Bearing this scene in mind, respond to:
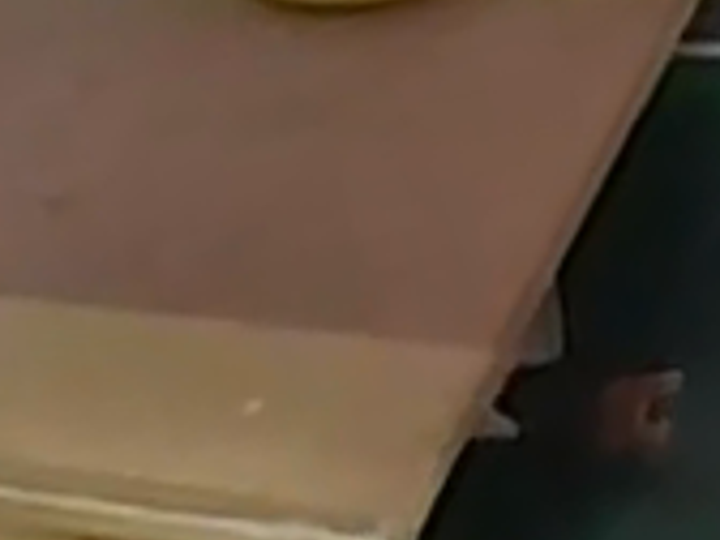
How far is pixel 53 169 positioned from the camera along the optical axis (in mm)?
802

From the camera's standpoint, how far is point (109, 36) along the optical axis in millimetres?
885

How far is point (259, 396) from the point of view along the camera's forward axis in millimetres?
644

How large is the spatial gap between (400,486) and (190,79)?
284 mm

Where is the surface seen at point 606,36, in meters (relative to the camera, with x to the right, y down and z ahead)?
(0.082, -0.078, 0.839)

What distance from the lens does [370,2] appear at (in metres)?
0.89

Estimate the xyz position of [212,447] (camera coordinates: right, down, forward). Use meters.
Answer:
(-0.038, 0.045, 0.622)

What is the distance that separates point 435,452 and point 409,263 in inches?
4.54

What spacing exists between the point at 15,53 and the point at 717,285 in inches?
10.92

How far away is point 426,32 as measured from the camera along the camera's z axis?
86.3 cm

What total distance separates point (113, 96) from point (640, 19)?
0.18 m

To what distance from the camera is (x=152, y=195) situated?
0.77 m

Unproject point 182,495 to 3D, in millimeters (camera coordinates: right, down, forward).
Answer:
(-44, 56, 607)

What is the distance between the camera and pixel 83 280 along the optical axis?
73.0 cm

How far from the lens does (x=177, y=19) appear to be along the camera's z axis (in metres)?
0.89

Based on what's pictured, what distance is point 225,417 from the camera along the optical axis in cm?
63.6

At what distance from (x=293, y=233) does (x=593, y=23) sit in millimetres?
157
